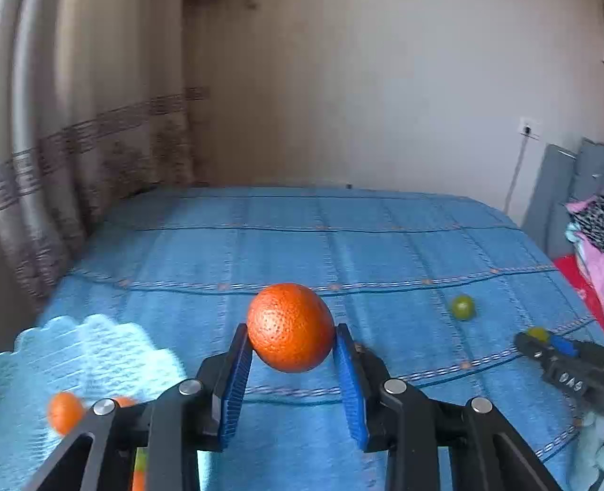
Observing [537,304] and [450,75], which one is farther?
[450,75]

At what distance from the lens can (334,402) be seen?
218mm

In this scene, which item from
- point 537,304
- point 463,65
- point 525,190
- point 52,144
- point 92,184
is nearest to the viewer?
point 52,144

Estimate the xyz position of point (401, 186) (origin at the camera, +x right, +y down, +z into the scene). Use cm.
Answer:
(44.6, -26.9, 124.1)

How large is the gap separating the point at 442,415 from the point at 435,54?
131.5 cm

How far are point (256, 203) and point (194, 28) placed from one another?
0.872 meters

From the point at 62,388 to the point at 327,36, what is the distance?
1210 mm

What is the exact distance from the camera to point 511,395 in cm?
21.1

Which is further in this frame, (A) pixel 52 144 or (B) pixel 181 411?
(A) pixel 52 144

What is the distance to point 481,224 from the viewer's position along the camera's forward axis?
0.483 meters

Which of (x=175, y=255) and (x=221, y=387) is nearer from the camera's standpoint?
(x=221, y=387)

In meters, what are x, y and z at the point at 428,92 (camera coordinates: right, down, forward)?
(0.531, -0.644, 1.018)

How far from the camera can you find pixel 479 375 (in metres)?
0.236

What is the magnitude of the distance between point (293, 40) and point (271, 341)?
3.716ft

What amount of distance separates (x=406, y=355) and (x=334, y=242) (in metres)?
0.193

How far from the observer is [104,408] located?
0.058 meters

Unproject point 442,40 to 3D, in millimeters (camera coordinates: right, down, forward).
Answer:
(594, -865, 891)

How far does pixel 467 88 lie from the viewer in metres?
0.998

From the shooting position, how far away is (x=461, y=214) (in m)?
0.518

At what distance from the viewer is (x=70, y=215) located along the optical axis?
312 millimetres

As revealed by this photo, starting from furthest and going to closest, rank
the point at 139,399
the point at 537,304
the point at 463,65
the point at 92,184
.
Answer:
the point at 463,65
the point at 92,184
the point at 537,304
the point at 139,399

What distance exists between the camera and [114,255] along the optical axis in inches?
13.06

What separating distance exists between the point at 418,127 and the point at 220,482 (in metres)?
1.286
